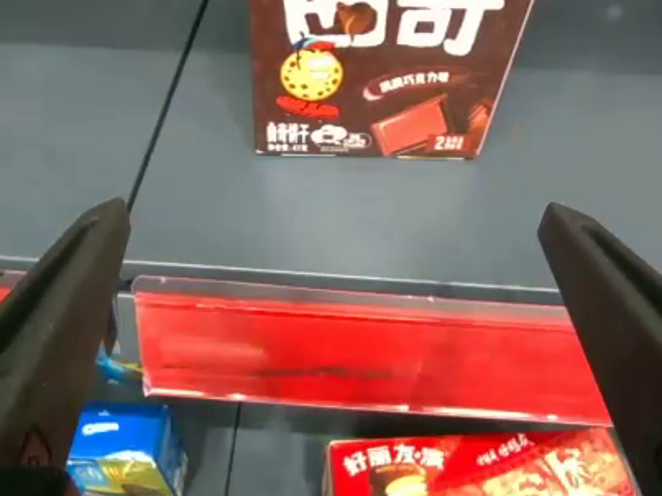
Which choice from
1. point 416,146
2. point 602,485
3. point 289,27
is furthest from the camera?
point 602,485

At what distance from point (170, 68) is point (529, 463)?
0.43 m

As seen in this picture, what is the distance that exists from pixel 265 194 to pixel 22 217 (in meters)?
0.09

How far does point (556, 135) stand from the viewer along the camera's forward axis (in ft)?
0.78

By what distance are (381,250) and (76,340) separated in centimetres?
12.4

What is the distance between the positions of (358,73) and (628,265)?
12.2cm

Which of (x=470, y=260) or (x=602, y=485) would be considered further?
(x=602, y=485)

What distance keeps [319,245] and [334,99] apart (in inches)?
2.19

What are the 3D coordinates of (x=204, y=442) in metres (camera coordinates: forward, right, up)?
(0.622, -0.148, -0.227)

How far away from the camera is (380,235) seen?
0.658 feet

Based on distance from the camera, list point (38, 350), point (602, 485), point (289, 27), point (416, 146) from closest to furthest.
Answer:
1. point (38, 350)
2. point (289, 27)
3. point (416, 146)
4. point (602, 485)

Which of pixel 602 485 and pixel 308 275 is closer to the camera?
pixel 308 275

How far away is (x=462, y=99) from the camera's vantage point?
0.20 m

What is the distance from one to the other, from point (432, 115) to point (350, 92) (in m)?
0.03

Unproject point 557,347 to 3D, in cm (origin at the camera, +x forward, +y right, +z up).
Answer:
(18.7, 7.7, -3.4)

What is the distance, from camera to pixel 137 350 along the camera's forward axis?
19.6 centimetres

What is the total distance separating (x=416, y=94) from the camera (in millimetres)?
201

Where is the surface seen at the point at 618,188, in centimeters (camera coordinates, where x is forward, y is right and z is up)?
(22.2, 11.6, 2.4)

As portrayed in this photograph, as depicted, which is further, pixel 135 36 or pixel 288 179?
pixel 135 36

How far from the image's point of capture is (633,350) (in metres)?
0.09

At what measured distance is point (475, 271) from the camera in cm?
19.3

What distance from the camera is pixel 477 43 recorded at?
7.29 inches

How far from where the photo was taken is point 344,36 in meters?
0.18
